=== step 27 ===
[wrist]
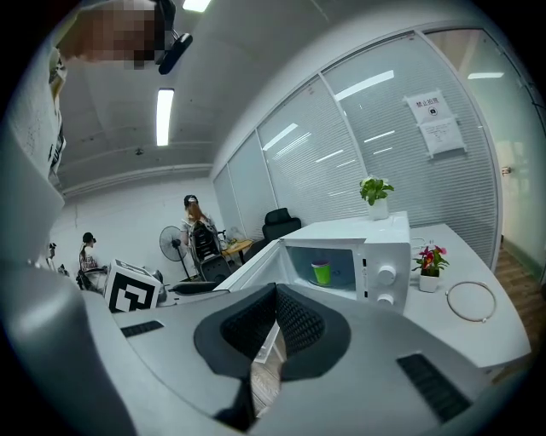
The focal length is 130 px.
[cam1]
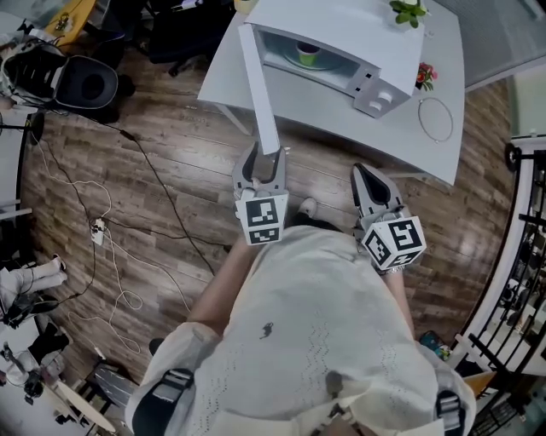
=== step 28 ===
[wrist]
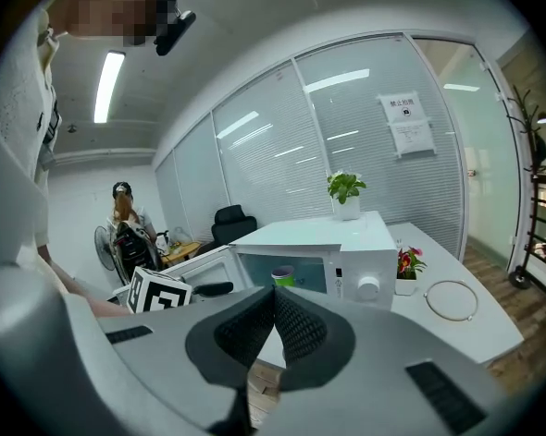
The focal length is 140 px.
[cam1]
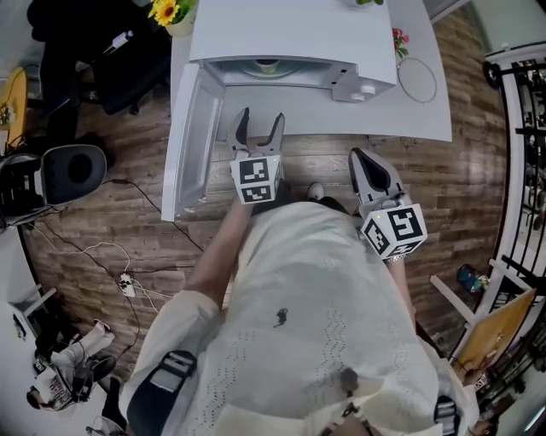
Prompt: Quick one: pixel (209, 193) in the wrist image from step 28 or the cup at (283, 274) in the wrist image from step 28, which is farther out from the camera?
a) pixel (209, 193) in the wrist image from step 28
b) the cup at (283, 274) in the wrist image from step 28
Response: a

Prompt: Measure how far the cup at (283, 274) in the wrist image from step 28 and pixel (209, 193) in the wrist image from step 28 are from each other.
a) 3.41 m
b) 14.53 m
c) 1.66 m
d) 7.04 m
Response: c

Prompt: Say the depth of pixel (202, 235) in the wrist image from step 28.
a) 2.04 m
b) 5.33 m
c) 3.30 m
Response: a

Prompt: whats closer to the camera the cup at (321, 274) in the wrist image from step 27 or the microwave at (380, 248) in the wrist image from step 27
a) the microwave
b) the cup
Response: a

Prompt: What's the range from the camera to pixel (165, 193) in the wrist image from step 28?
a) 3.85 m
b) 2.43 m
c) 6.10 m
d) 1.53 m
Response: b

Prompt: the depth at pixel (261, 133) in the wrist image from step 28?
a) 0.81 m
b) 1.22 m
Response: b

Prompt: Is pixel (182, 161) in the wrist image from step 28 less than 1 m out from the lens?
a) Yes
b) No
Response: b

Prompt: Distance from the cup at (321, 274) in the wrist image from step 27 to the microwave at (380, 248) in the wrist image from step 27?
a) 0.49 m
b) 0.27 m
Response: b

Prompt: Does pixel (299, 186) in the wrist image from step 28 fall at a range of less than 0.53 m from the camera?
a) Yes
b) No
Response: b

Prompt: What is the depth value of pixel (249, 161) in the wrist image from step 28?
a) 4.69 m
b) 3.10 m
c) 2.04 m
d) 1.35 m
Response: d

